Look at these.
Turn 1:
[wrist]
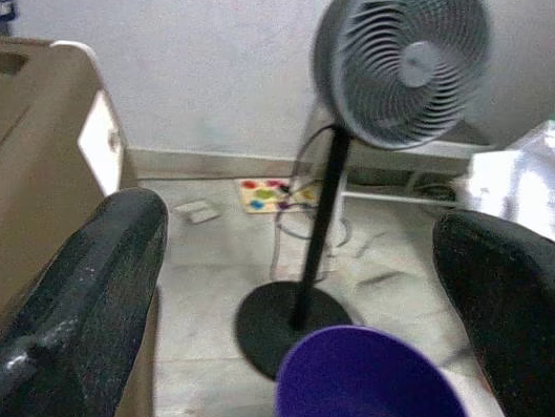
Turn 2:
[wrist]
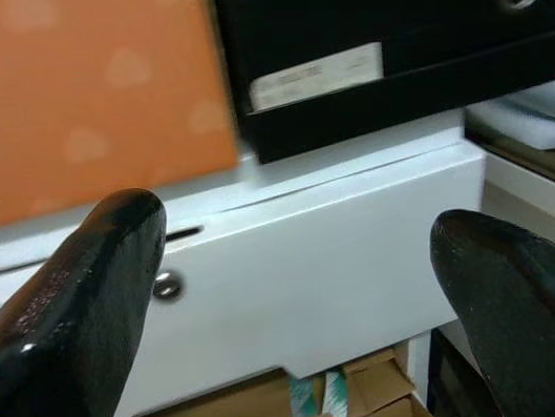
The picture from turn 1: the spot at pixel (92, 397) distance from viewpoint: 65 mm
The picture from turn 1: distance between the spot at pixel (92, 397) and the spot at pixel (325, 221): 778 mm
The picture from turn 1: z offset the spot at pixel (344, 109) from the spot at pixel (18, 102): 345 mm
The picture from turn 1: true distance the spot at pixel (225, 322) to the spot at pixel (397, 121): 623 mm
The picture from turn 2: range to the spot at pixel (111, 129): 225 mm
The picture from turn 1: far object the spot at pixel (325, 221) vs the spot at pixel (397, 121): the spot at pixel (325, 221)
